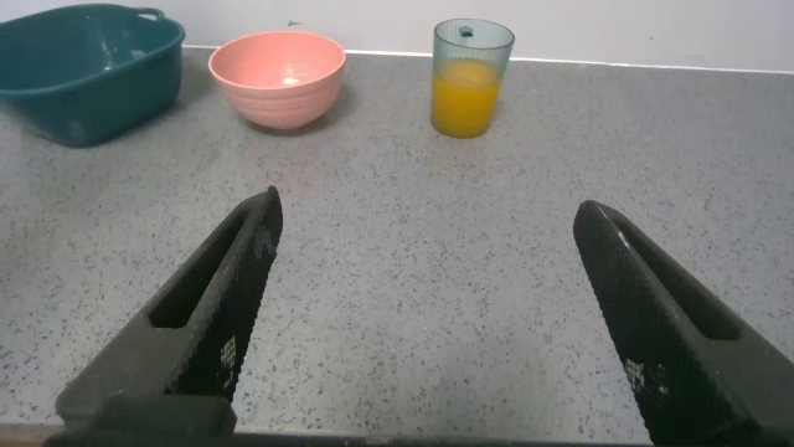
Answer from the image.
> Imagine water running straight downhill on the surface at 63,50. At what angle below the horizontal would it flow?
70°
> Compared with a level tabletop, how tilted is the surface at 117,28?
67°
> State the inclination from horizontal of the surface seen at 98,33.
68°
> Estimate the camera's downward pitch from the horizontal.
45°
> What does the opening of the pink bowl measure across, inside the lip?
14.2 cm
